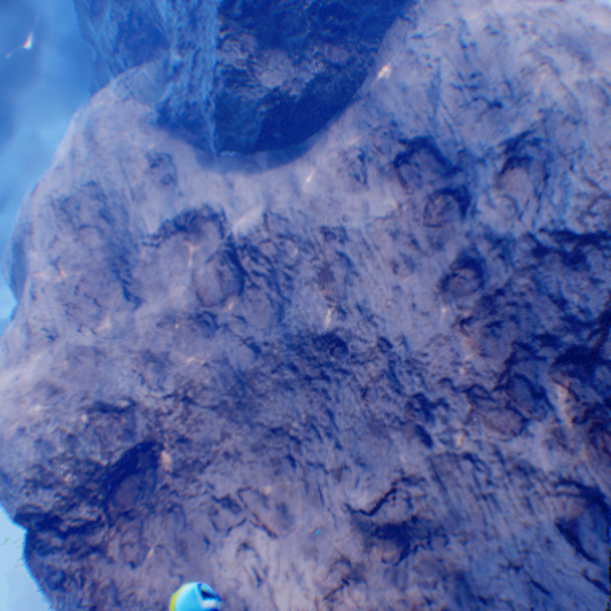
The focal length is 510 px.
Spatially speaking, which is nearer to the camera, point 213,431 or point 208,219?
point 213,431

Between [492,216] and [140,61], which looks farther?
[140,61]

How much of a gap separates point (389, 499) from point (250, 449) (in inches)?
65.1

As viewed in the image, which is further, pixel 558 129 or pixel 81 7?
pixel 81 7

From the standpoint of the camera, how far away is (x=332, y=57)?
6.39 metres

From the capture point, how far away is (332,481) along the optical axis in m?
5.25

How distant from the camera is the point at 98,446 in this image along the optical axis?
5.42m

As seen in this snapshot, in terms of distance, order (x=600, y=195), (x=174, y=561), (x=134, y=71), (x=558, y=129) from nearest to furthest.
(x=600, y=195) → (x=558, y=129) → (x=174, y=561) → (x=134, y=71)

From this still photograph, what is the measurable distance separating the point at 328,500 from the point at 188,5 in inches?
244

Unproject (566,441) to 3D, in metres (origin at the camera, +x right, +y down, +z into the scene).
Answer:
(2.35, 1.22, 4.33)

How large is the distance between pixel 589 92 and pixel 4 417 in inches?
256

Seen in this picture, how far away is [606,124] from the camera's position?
4375 millimetres

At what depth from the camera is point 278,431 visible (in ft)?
18.4

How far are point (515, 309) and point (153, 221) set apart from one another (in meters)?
4.57

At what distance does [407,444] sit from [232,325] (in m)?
2.38

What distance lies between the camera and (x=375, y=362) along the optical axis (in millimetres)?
5374

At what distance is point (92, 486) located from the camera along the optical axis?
5.32 m

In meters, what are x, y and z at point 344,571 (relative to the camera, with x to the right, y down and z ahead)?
(0.39, 2.57, 4.75)

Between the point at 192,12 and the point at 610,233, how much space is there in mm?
5648

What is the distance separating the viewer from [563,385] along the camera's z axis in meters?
4.46

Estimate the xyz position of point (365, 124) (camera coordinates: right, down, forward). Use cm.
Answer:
(76, -214, 631)

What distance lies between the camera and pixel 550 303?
4.57 m

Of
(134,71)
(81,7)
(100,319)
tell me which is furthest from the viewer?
(81,7)
